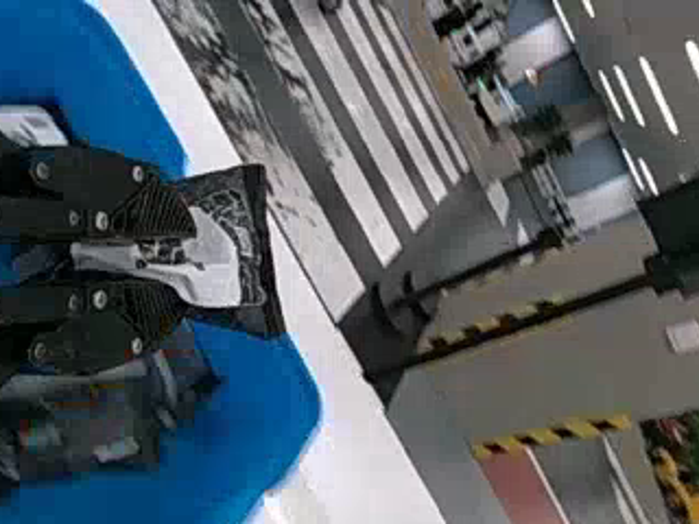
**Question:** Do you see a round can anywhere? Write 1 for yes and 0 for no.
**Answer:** 0

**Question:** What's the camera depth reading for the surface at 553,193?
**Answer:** 11.17 m

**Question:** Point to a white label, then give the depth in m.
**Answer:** 20,123, 0.26 m

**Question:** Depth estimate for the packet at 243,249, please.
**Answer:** 0.19 m

